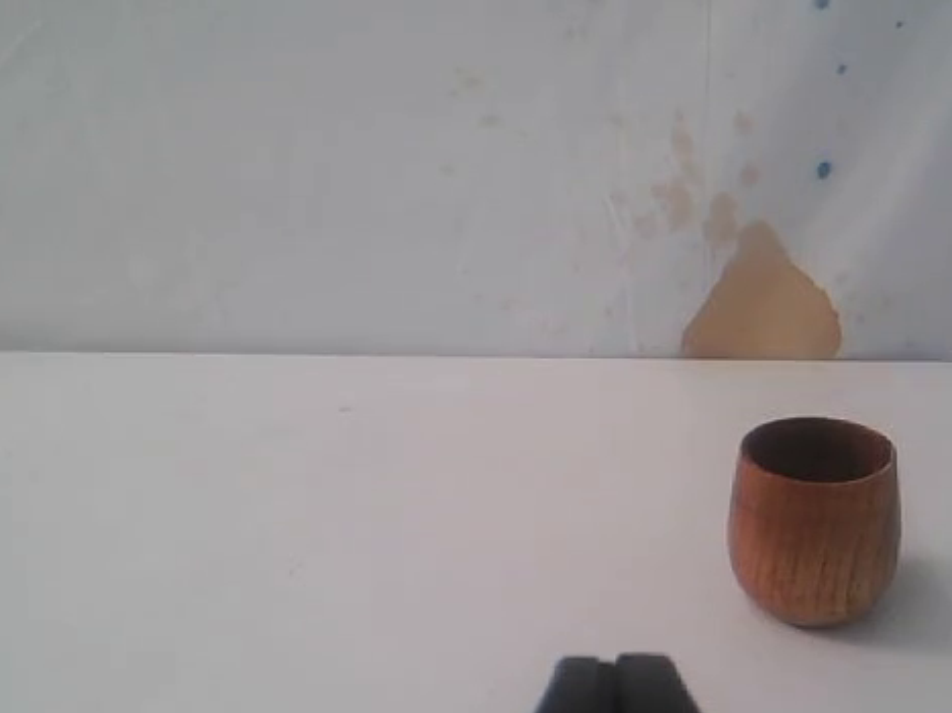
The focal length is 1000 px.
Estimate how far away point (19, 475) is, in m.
0.61
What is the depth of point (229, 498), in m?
0.57
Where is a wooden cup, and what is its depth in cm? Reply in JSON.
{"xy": [814, 534], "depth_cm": 41.8}
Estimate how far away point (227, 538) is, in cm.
53.7
